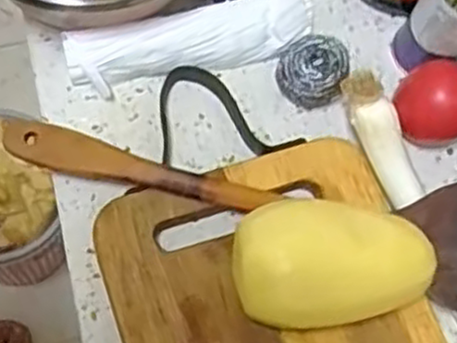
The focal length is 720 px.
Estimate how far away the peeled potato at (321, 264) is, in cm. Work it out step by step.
Edge pixels: (231, 264), (436, 264)
Actual size ≈ 12.7 cm
Apparent size = 436 - 231 = 205 px
Depth = focal length × actual size / apparent size = 720 × 12.7 / 205 = 44.6 cm
